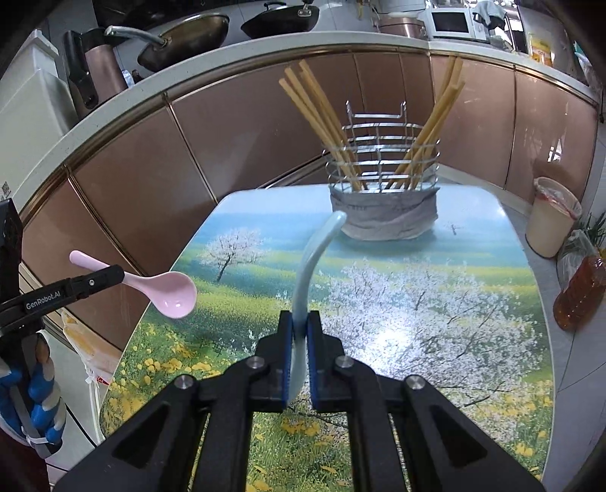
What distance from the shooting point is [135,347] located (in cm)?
28.0

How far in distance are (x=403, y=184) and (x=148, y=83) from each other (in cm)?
49.8

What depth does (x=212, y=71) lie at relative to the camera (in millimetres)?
357

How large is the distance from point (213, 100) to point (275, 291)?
0.427 m

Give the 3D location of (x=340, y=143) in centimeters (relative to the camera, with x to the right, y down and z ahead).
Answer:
(5.1, -14.1, 26.8)

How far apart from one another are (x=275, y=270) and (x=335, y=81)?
58.4 centimetres

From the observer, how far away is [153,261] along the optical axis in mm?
491

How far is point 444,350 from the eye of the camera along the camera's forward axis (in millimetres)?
188

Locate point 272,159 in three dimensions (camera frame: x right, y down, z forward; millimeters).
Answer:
(-71, -246, 564)

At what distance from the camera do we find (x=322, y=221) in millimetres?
372

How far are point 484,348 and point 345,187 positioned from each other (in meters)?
0.262

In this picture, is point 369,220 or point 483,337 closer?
point 483,337

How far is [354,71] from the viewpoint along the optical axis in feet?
1.792

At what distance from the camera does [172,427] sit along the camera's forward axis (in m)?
0.043

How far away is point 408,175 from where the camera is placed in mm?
252

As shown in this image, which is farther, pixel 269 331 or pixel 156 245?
pixel 156 245

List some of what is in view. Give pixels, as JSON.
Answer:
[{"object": "pale blue spoon", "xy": [309, 273]}]

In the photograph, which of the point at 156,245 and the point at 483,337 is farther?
the point at 156,245
